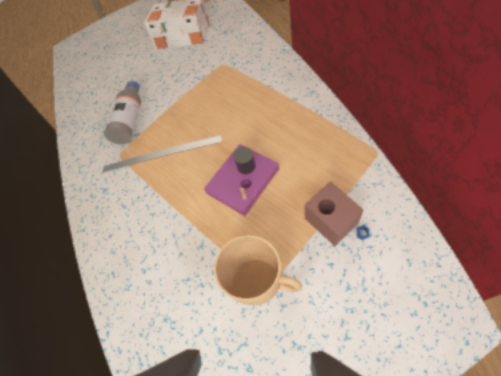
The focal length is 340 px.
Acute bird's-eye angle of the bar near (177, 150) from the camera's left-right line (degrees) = 9 deg
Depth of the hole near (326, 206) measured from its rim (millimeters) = 44 millimetres
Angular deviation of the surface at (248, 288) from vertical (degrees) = 90 deg
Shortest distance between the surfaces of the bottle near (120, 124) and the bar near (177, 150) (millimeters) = 38 millimetres
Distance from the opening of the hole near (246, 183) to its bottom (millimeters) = 16 millimetres
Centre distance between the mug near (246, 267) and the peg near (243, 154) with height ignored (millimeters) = 184 millimetres
